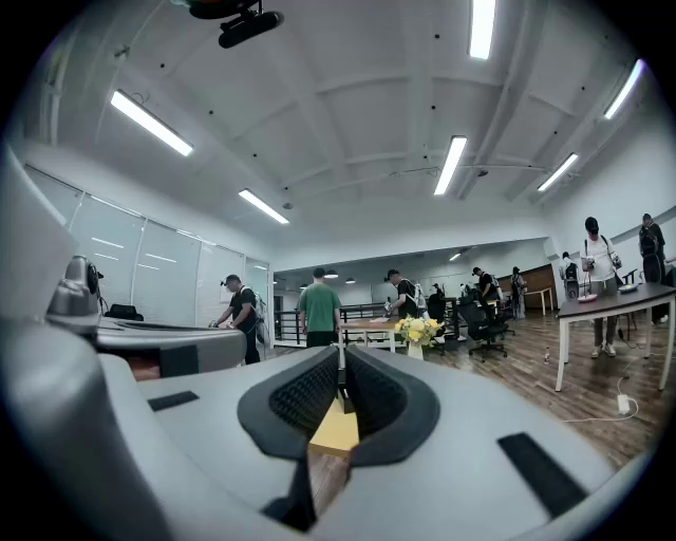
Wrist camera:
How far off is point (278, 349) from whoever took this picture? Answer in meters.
3.779 meters

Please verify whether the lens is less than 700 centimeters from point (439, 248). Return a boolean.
true

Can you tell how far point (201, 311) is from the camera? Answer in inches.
90.9 inches

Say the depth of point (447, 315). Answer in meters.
3.157 meters

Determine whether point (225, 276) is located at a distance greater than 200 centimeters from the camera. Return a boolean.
true

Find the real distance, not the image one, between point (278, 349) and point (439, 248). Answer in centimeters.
473.4 centimeters

